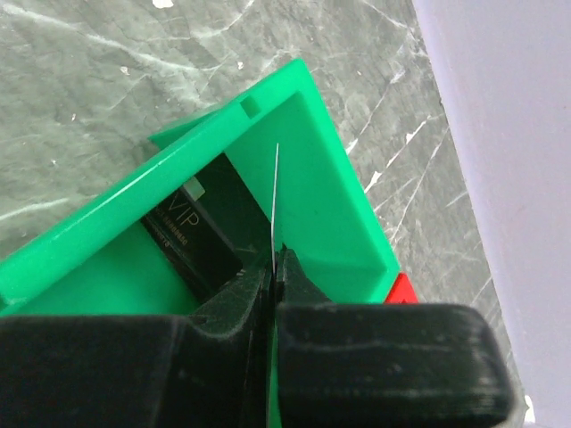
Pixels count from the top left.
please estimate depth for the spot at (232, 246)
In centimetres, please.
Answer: 19.8 centimetres
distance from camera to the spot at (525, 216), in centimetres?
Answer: 44.2 centimetres
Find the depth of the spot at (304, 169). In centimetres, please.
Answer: 16.4 centimetres
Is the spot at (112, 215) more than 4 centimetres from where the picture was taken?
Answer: yep
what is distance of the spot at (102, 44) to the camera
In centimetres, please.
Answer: 16.0 centimetres
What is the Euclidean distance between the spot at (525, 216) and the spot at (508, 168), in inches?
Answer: 2.8 inches
